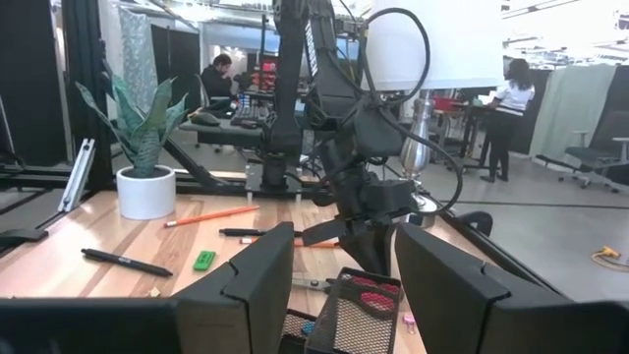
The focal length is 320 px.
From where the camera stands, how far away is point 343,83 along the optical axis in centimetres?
47.5

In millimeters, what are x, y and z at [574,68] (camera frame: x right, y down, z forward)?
(3538, -1514, 4326)

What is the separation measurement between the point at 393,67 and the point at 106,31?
53.9 cm

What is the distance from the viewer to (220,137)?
113.8 centimetres

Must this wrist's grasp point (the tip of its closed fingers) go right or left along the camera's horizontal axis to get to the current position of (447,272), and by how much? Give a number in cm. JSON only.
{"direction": "right", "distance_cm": 2.0}

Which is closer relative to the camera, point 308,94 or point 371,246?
point 371,246

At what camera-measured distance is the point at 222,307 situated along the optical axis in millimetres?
47

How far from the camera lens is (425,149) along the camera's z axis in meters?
0.634

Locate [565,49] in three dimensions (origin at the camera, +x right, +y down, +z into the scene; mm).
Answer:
(3351, -1735, 4242)

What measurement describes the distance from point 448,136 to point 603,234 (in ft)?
7.263

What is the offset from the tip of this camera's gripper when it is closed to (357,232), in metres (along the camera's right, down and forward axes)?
(0.043, 0.050, 0.302)

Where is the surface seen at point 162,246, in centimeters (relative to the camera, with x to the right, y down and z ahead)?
(-23.1, 10.1, 48.1)

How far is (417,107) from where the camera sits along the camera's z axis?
24.55 inches

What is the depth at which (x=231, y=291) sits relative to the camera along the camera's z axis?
6.1 cm

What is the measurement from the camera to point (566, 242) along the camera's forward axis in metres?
2.687

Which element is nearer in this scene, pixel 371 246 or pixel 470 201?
pixel 371 246

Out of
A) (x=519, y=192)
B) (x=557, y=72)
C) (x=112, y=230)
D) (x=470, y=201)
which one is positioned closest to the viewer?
(x=112, y=230)

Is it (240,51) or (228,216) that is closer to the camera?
(228,216)

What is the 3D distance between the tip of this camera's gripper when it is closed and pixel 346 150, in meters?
0.307

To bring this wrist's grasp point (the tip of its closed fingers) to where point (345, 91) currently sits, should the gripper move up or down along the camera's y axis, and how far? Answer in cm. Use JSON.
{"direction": "up", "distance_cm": 14.6}

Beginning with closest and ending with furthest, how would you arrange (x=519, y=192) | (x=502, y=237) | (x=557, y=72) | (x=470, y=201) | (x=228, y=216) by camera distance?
(x=228, y=216), (x=502, y=237), (x=470, y=201), (x=519, y=192), (x=557, y=72)

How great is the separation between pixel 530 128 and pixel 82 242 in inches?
220.14

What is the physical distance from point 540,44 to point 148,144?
5.374 meters

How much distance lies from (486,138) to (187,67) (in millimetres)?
4318

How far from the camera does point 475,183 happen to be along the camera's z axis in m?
4.198

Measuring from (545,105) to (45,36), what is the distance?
237.29 inches

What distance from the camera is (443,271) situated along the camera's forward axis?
75 millimetres
